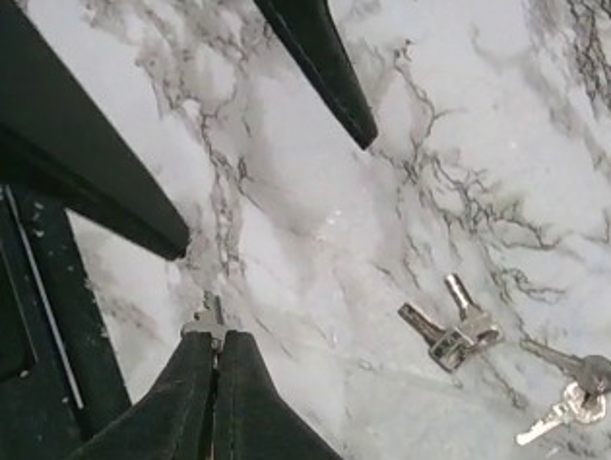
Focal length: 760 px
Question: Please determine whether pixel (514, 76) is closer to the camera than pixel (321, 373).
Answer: no

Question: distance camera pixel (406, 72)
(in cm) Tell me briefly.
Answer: Roughly 44.3 cm from the viewpoint.

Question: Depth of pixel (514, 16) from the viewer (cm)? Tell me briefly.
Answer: About 45.2 cm.

